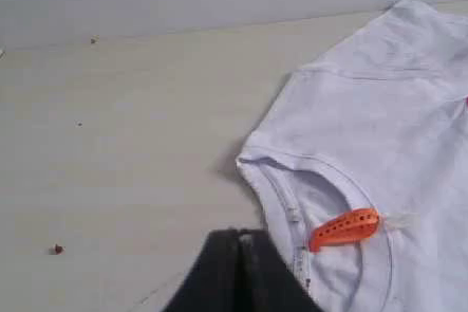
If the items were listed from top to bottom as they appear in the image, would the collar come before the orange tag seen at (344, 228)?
yes

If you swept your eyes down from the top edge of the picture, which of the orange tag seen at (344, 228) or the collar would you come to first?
the collar

